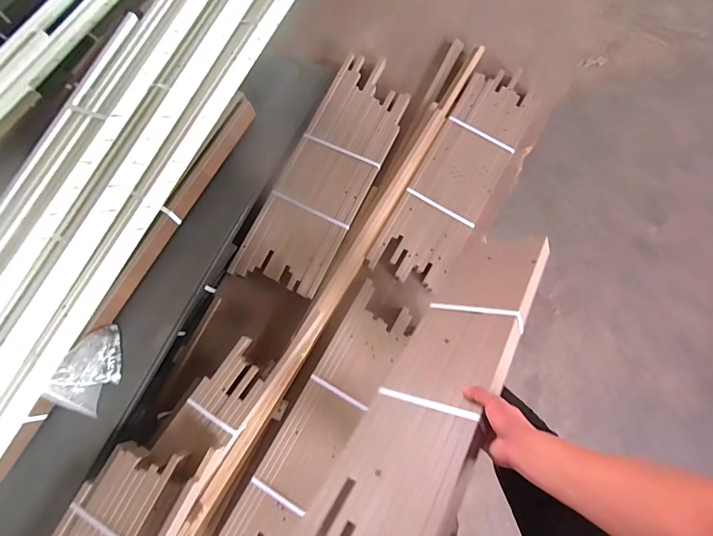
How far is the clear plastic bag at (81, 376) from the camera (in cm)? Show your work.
Endpoints: (116, 324), (62, 407)
Actual size ≈ 25.7 cm
Apparent size = √((116 − 62)² + (407 − 324)²) = 99 px
Focal length ≈ 370 px
Depth = focal length × actual size ÷ apparent size = 370 × 25.7 ÷ 99 = 96.1 cm
